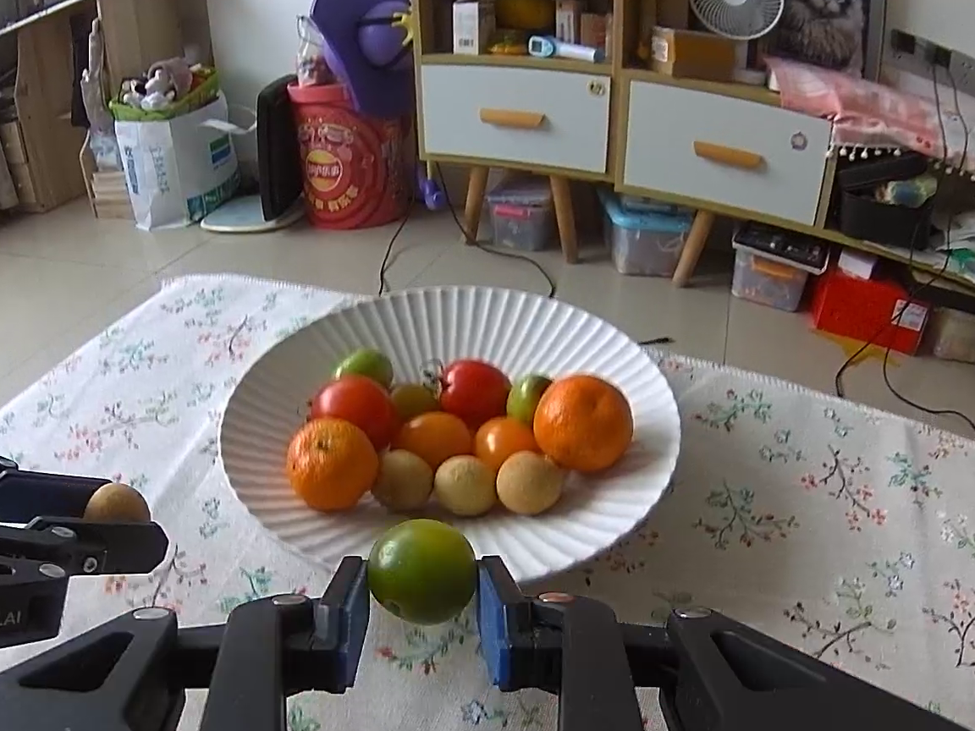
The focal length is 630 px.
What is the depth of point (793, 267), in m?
0.976
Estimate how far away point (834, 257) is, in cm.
93.1
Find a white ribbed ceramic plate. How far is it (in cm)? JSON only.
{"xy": [596, 333], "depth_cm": 31.9}
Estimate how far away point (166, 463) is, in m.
0.321
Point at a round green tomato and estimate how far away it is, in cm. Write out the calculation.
Location: (422, 570)
Opposite edges: (418, 624), (426, 520)
Size in the image = sqrt((426 - 418)**2 + (624 - 520)**2) = 104 px
Physical size ~ 2.3 cm
Distance = focal length * physical size / size in the image = 630 * 2.3 / 104 = 13.9 cm
